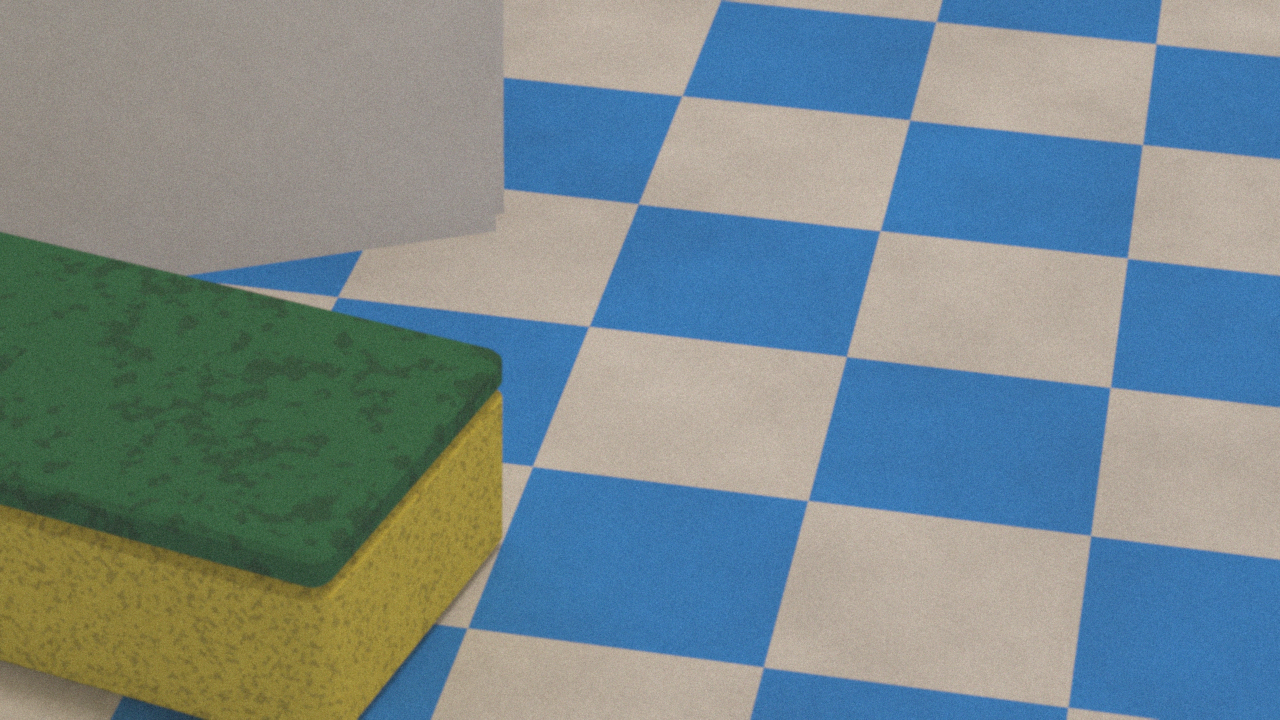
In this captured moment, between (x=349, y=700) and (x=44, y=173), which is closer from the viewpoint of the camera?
(x=349, y=700)

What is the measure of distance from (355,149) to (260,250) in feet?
0.09

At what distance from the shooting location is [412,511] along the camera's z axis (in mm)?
502

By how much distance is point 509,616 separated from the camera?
20.70 inches

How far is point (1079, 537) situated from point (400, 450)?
0.12m

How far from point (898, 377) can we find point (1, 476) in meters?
0.17

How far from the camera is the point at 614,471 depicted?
0.56m

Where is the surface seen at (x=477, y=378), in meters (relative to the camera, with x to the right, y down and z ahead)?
(-0.026, 0.003, 0.517)

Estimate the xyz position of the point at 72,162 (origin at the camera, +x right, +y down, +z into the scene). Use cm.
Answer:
(-10.4, -3.6, 59.7)

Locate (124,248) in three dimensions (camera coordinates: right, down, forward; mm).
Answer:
(-96, -21, 609)

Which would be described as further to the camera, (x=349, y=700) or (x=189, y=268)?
(x=189, y=268)

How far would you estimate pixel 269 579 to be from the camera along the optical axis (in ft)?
1.58

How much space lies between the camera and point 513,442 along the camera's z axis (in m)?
0.57

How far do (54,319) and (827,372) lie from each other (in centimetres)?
14.3

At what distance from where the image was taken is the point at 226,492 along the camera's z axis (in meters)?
0.49

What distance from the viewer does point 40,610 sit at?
19.73 inches

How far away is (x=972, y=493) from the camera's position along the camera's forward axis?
1.834ft

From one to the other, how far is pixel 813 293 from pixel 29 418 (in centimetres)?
17.0

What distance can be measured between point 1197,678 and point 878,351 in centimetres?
10.7

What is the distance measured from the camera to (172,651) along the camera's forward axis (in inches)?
19.46
